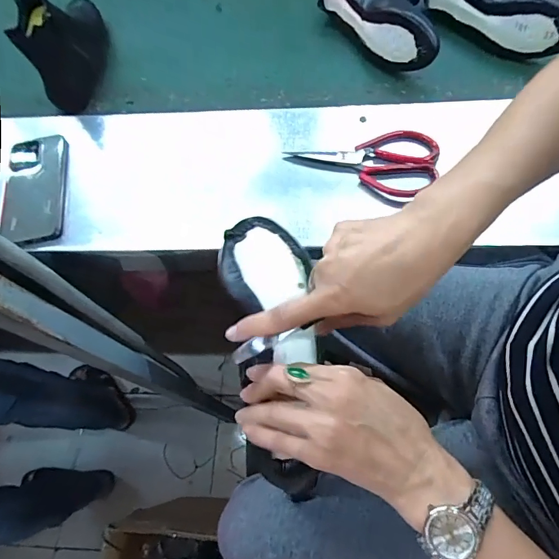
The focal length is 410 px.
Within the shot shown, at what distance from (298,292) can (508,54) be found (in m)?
0.558

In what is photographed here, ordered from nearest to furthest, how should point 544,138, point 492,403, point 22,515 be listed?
point 544,138
point 492,403
point 22,515

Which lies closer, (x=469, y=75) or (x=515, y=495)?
(x=515, y=495)

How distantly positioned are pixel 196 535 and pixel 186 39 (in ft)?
2.918

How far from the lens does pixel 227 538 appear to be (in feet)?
1.335

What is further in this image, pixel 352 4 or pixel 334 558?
pixel 352 4

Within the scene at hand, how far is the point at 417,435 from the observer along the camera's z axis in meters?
0.255

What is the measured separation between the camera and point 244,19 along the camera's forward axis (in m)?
0.744

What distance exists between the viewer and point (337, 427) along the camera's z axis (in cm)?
25.2

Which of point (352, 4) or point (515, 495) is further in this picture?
point (352, 4)

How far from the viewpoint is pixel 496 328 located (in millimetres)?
436

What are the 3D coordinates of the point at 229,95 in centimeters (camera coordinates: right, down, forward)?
(-7.8, -29.3, 65.5)

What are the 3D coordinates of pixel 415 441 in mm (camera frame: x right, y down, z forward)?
(86, 102, 253)

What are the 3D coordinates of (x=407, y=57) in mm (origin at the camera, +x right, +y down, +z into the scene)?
(190, -327, 593)

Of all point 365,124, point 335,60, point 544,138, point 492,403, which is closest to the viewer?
point 544,138

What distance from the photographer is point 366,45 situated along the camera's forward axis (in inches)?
25.39

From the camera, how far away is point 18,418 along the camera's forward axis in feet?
2.687

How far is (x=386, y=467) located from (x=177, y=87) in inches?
25.48

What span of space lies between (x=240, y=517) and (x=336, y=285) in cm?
27.3

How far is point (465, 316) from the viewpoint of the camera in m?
0.448

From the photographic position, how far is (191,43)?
29.11 inches

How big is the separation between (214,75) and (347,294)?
1.821ft

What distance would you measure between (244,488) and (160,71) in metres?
0.660
